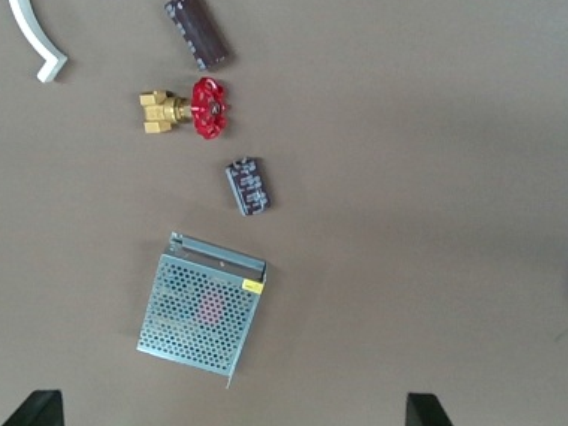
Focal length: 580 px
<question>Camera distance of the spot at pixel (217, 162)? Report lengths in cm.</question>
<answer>54.0 cm.</answer>
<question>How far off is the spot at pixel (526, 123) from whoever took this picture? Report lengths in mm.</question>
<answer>519 mm.</answer>
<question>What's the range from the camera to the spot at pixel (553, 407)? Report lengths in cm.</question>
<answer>62.0 cm.</answer>
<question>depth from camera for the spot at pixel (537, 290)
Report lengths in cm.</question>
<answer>57.5 cm.</answer>
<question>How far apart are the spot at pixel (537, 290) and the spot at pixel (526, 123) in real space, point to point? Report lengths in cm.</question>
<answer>16.9 cm.</answer>
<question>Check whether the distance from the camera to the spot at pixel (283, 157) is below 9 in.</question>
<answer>No.</answer>
